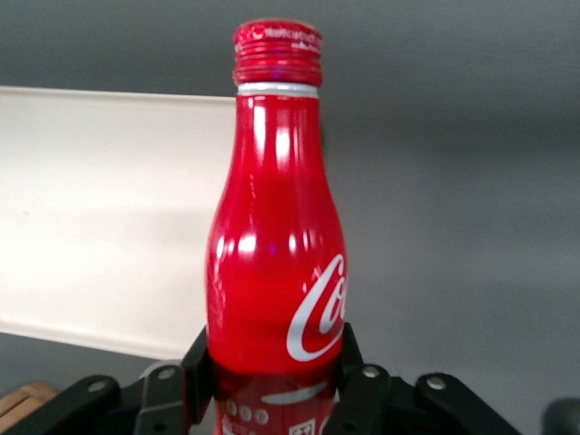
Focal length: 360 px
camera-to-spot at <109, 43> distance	13.3in.
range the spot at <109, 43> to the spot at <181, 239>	7.8in.
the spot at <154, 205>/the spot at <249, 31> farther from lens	The spot at <154, 205>.
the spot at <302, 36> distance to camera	3.9in.
